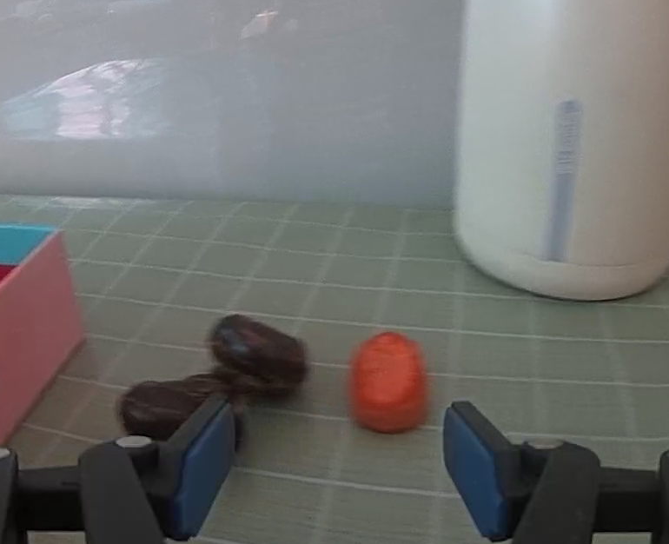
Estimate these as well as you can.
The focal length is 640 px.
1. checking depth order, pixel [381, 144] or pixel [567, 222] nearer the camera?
pixel [567, 222]
